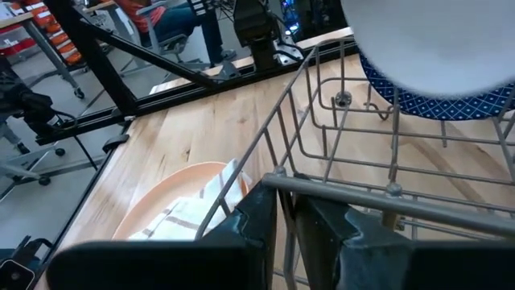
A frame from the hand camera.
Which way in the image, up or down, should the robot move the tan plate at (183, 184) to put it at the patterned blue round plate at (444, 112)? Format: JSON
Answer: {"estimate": "up"}
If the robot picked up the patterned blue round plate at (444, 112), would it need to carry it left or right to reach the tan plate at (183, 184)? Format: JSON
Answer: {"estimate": "left"}
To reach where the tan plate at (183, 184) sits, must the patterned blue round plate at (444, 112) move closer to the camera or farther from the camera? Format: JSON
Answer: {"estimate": "farther"}
